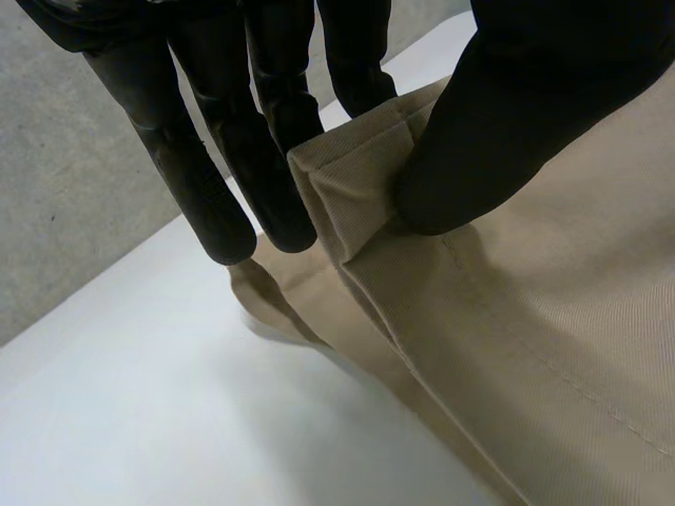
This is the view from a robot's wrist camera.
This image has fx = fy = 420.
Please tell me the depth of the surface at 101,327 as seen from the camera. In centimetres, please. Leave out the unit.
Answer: 48
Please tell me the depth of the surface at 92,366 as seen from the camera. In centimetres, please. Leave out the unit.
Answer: 41
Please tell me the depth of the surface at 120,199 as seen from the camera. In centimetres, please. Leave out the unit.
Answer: 61
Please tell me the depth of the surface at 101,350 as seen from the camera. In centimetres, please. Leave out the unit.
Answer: 43
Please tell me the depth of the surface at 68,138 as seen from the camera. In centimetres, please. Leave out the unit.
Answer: 56
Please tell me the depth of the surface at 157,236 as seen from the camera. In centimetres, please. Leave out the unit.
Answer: 63
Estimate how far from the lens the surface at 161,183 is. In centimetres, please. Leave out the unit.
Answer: 64
